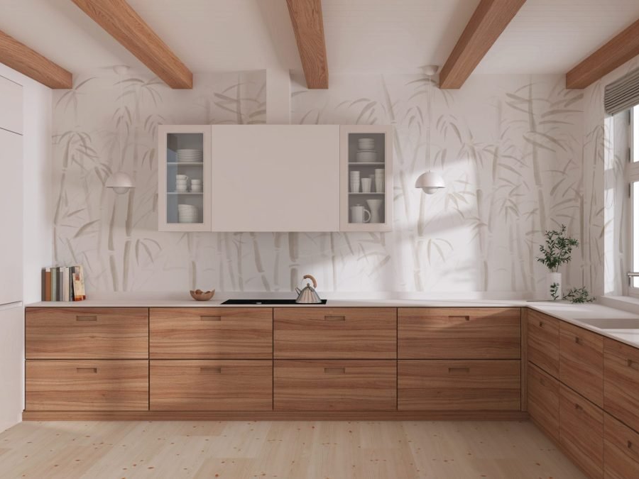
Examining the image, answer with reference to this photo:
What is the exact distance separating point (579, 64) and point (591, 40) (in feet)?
1.58

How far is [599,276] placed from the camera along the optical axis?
3831 mm

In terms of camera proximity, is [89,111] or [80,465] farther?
[89,111]

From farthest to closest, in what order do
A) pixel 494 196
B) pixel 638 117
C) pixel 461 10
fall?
1. pixel 494 196
2. pixel 638 117
3. pixel 461 10

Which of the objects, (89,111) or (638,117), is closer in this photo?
(638,117)

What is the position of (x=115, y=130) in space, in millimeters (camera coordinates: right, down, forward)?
(-1625, -873, 4367)

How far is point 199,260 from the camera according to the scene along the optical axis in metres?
4.34

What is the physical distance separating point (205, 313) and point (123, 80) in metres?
2.02

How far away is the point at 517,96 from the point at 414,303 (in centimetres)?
187

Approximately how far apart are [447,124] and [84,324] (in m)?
3.10

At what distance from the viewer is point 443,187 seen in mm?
4021

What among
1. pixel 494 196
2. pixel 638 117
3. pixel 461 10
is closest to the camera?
pixel 461 10

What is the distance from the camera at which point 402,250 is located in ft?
14.0

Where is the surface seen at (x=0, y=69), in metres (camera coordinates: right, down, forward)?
(-2.16, -1.15, 3.74)

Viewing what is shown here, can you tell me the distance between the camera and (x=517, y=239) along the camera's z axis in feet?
13.8

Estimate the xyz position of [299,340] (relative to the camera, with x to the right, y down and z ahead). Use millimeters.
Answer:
(-139, 706, 3767)

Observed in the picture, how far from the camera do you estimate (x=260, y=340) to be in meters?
3.78

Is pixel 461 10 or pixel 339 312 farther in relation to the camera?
pixel 339 312

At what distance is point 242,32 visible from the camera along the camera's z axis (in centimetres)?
347

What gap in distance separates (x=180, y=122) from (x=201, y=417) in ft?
7.44

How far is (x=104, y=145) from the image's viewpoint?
172 inches

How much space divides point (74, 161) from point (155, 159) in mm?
636

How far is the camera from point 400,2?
2.96 meters
